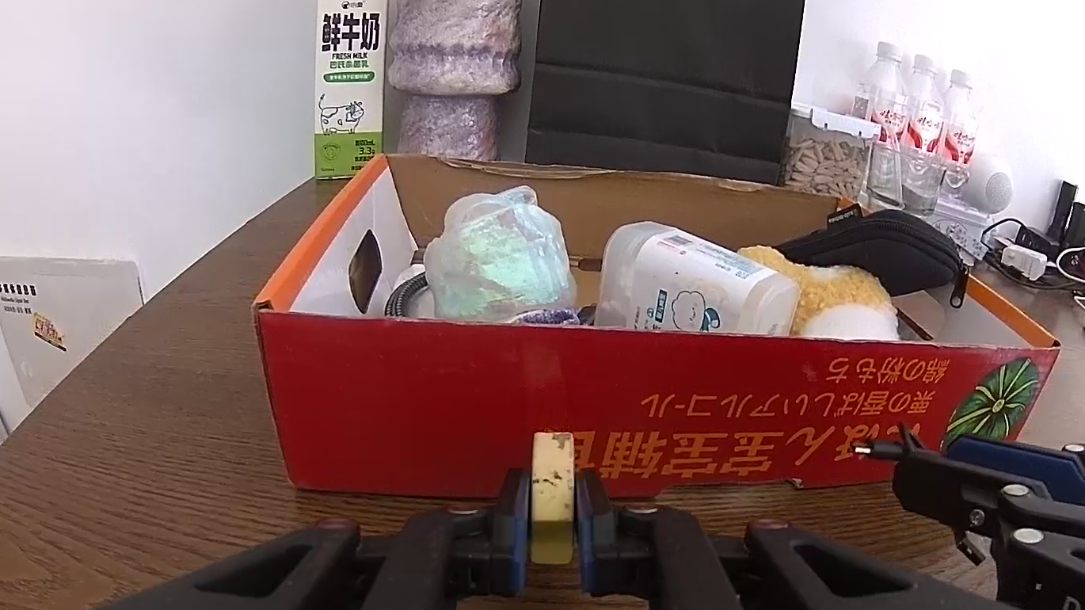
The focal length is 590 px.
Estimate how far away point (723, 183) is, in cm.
38.2
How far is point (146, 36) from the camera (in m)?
0.569
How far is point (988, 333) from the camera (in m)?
0.247
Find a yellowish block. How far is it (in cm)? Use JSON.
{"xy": [553, 489], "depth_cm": 13.0}
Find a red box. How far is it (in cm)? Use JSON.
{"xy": [638, 417], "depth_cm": 18.4}
